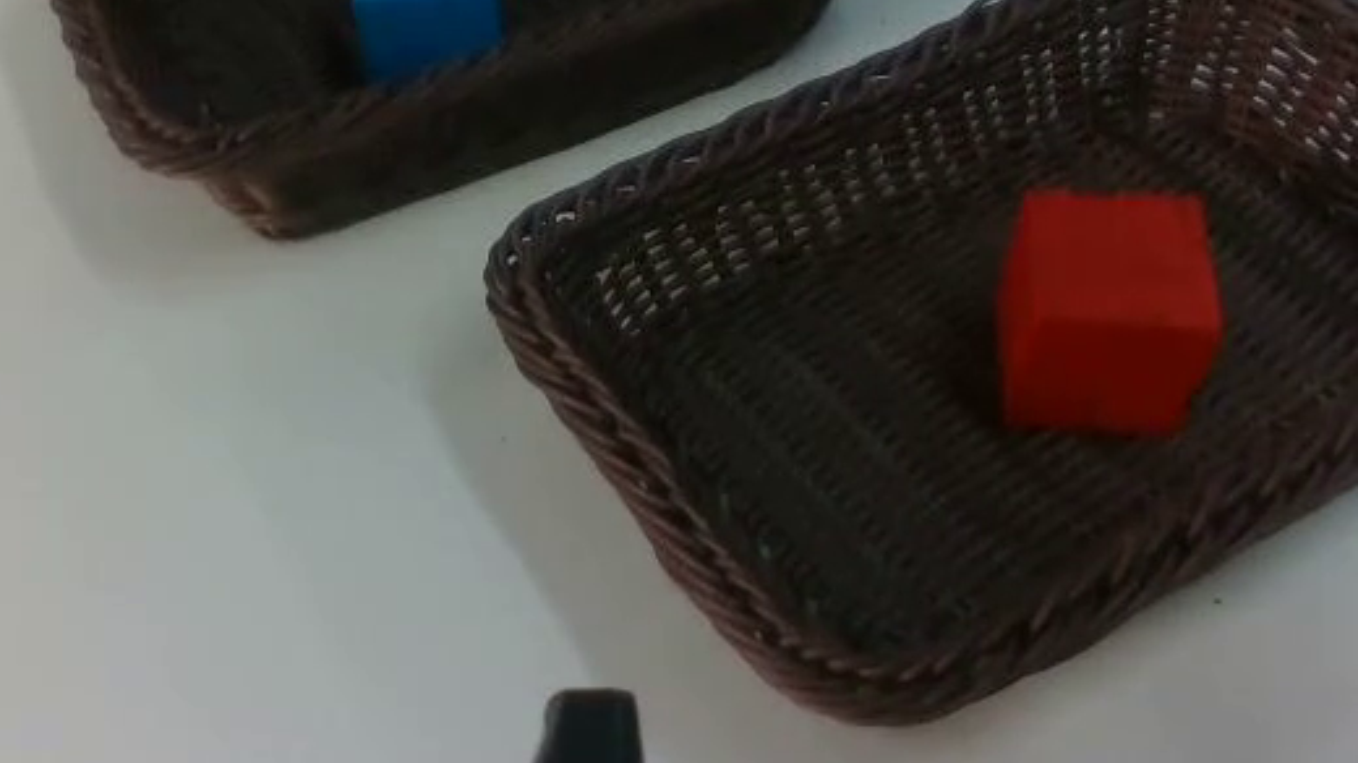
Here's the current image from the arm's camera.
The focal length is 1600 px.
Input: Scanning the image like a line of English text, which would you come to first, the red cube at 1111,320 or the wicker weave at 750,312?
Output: The wicker weave
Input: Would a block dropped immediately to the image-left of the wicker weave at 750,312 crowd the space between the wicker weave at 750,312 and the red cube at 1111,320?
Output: No
